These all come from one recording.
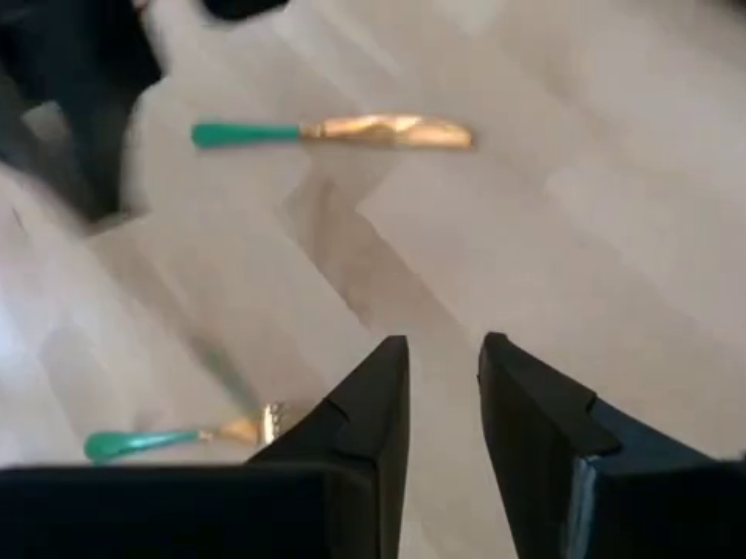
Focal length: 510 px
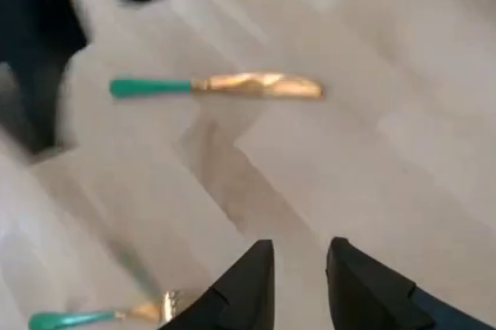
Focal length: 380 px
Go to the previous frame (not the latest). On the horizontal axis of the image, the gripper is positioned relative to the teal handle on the right.
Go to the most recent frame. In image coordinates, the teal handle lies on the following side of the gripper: left.
